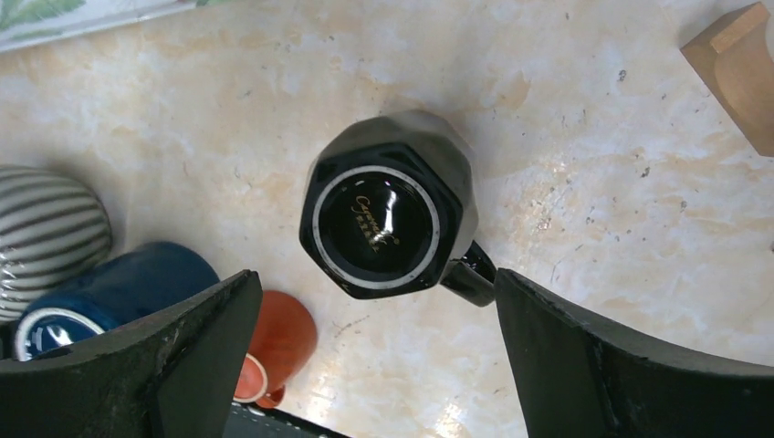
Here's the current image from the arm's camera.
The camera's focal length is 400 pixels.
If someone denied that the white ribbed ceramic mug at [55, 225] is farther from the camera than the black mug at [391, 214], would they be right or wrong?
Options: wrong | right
wrong
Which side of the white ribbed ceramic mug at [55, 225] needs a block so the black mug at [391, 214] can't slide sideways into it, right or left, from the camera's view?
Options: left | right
right
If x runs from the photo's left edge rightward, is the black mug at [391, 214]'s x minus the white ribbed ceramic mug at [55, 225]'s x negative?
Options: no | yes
no
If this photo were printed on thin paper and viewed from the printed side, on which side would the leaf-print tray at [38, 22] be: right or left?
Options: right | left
left
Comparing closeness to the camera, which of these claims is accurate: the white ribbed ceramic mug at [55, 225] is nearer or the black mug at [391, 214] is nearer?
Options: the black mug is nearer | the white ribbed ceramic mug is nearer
the black mug is nearer
